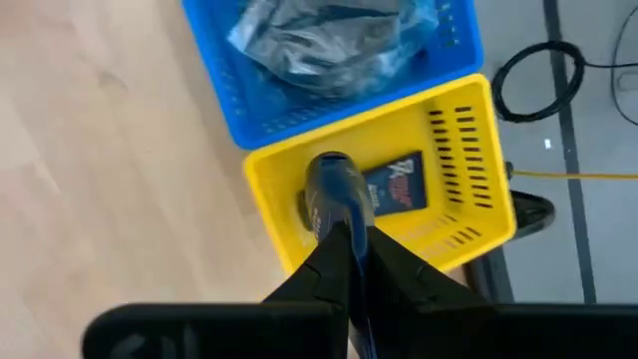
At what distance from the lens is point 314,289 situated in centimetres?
6.3

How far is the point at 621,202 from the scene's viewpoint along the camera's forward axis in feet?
5.215

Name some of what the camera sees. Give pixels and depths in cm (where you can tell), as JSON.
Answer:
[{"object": "yellow bin", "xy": [469, 149], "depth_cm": 21.8}, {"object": "dark flat packet", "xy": [396, 187], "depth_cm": 23.8}, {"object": "small dark toiletry", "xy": [334, 189]}]

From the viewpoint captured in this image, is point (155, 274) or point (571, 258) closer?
point (155, 274)

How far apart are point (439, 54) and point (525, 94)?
4.289 ft

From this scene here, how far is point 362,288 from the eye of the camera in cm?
8.6

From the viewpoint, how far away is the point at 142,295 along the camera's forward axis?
220 millimetres

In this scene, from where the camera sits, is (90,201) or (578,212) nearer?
(90,201)

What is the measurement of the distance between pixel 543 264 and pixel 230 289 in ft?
5.778

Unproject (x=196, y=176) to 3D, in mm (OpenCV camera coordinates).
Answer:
(-84, -4, 219)

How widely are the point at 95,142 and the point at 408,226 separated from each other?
0.720 feet

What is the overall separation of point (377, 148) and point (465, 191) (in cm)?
7.1

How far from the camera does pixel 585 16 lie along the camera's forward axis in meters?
1.293

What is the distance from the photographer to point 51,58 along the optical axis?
18.6 centimetres

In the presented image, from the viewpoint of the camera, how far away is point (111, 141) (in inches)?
7.91

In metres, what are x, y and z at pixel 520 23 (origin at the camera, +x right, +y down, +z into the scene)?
(0.758, -0.599, 1.215)

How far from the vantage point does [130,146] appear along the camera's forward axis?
20.4 centimetres

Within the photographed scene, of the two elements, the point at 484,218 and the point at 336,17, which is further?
the point at 484,218
